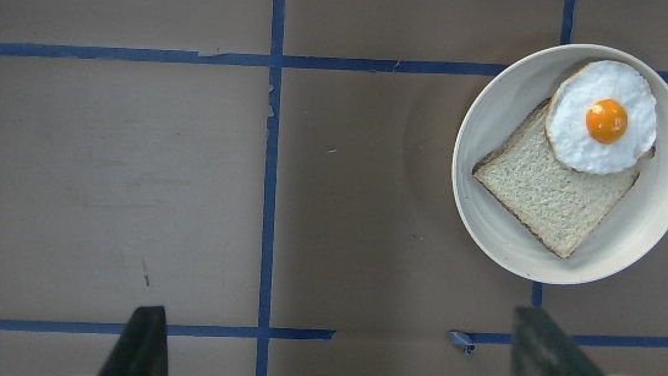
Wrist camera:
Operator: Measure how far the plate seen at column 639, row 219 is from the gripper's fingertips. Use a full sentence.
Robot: The Euclidean distance from the gripper fingertips to the plate seen at column 639, row 219 is 434 mm.
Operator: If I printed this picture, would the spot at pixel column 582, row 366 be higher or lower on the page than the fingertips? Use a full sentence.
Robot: The spot at pixel column 582, row 366 is lower in the picture.
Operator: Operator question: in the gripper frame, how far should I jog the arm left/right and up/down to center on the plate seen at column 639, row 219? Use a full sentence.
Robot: The in-plane displacement from the gripper axis to the plate seen at column 639, row 219 amounts to 284 mm right and 67 mm down.
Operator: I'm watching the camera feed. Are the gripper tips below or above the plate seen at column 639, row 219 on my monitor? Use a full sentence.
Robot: The gripper tips appear below the plate seen at column 639, row 219 in the camera image.
